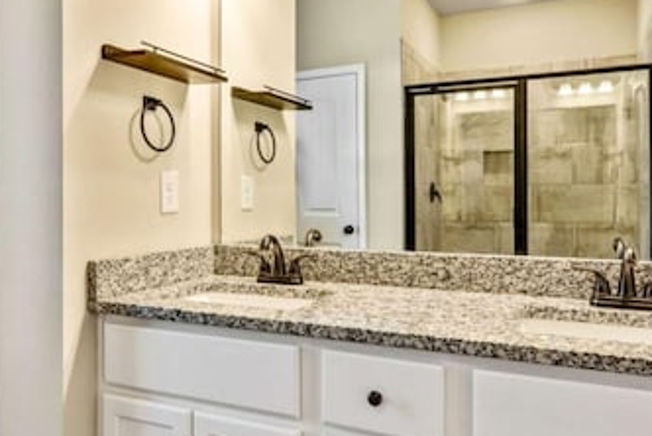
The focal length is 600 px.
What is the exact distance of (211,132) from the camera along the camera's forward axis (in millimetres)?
2055

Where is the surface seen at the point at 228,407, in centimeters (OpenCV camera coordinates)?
(-23, 45, 142)

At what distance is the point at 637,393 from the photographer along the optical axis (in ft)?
3.58

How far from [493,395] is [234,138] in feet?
4.15

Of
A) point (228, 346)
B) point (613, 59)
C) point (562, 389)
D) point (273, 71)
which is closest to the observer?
point (562, 389)

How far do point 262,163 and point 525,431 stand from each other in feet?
4.09

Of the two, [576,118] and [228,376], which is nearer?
[228,376]

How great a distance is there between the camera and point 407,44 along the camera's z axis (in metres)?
1.89

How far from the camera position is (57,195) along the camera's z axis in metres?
1.44

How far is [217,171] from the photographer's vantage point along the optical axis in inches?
81.1

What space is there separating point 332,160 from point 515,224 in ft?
1.96

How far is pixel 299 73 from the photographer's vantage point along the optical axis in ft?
6.70

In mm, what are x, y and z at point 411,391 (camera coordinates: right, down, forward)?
(167, 349, 1243)

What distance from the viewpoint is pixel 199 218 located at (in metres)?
2.00

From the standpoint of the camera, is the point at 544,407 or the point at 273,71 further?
the point at 273,71

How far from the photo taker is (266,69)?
2081 mm

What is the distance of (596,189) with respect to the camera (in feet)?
5.62

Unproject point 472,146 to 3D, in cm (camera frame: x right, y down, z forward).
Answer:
(42, -21, 182)

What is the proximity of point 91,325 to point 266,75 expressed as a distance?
103cm

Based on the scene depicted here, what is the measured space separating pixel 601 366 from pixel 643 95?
2.91ft

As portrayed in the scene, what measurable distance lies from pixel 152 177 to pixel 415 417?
1019mm

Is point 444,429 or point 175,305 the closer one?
point 444,429

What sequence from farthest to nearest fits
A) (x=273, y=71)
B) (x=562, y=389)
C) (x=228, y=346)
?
(x=273, y=71), (x=228, y=346), (x=562, y=389)
